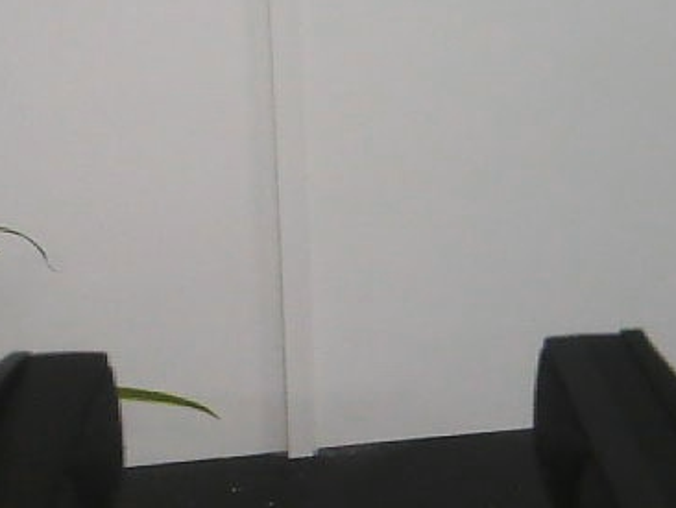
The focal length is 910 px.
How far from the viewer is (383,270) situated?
88.0 centimetres

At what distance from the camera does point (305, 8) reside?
2.609ft

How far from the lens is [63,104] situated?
78.8 cm

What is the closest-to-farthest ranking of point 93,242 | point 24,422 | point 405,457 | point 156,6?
point 24,422, point 156,6, point 93,242, point 405,457

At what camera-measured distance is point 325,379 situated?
90.5cm

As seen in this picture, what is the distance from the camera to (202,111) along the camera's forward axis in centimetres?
80.8

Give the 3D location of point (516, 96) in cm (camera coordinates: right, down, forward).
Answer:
(16.8, -14.8, 85.0)

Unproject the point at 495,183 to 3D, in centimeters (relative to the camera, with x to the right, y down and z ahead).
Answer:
(15.2, -6.7, 87.1)

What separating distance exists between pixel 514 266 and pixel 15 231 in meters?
0.470

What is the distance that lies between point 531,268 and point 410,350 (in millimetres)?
143

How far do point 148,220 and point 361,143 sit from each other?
0.208m

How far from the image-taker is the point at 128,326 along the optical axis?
85.7 centimetres

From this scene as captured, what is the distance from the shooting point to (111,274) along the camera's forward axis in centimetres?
84.0

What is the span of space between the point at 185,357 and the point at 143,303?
0.220ft

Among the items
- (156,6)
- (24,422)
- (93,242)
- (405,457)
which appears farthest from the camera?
(405,457)

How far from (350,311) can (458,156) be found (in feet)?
0.598

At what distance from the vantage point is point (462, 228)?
2.887ft

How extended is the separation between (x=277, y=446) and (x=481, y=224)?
295mm

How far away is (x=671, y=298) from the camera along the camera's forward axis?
3.072ft

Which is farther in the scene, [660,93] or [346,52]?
[660,93]

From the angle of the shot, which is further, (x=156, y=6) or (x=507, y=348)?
(x=507, y=348)

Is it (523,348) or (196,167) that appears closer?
(196,167)

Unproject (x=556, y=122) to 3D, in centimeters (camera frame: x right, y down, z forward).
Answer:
(20.9, -12.5, 86.3)
